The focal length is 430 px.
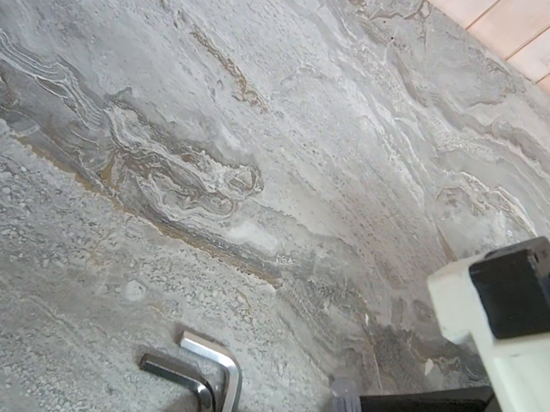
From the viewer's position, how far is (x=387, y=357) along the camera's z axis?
11.81 inches

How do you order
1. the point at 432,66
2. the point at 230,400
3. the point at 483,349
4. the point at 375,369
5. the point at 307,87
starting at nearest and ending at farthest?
the point at 483,349, the point at 230,400, the point at 375,369, the point at 307,87, the point at 432,66

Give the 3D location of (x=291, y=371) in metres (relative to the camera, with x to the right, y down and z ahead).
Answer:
(0.009, 0.094, 0.259)

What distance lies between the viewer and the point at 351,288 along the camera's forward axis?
0.996 ft

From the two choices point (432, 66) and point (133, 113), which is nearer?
point (133, 113)

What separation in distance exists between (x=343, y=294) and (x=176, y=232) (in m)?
0.122

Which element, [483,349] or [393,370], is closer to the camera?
[483,349]

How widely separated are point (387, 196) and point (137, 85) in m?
0.205

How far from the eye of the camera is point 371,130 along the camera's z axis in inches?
14.60

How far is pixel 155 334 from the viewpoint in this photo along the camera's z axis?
0.226 meters

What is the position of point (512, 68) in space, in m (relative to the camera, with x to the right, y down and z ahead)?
(0.294, -0.158, 0.552)

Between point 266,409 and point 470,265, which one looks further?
point 266,409

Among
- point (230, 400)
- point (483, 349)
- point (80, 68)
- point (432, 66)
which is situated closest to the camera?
point (483, 349)

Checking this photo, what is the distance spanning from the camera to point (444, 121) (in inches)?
17.06

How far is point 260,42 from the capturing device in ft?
1.106

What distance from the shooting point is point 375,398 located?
261 mm

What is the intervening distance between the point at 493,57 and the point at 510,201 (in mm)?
183

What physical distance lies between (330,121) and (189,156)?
129mm

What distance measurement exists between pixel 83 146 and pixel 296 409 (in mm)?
186

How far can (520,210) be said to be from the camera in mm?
453

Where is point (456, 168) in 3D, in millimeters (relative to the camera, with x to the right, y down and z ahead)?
(171, -32, 417)

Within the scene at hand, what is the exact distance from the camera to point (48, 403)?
0.192 metres

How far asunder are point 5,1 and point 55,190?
0.353 ft
